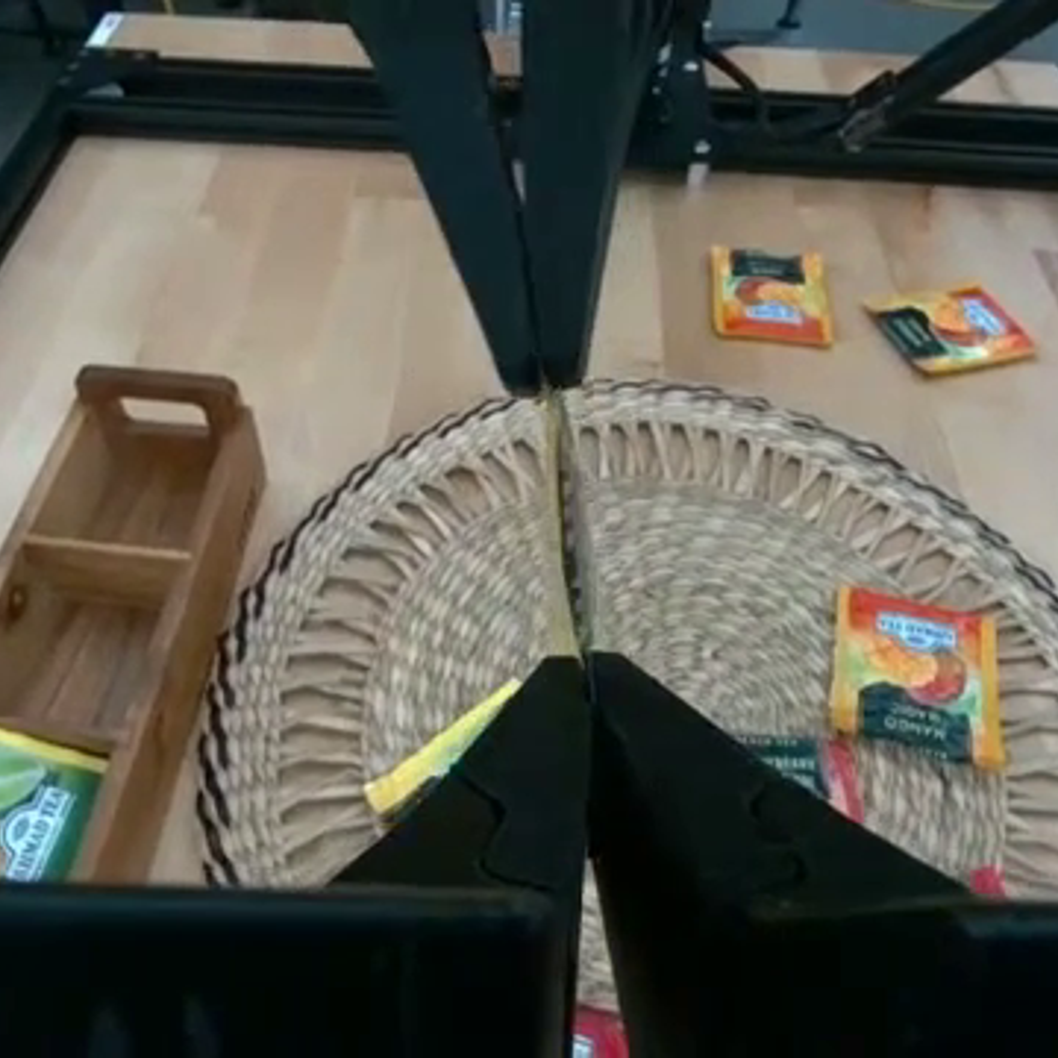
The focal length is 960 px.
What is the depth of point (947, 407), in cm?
49.1
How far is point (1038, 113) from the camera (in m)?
0.636
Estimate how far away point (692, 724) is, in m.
0.085
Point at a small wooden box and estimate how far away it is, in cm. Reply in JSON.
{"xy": [74, 665], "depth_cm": 37.8}
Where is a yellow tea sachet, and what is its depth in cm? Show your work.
Position in the image: (912, 665)
Edges: (834, 659), (997, 694)
Span in the image = sqrt((997 - 834)^2 + (694 - 659)^2) = 167 px
Physical span ≈ 6.5 cm
Distance from the camera = focal length * physical span / span in the image = 960 * 6.5 / 167 = 37.4 cm
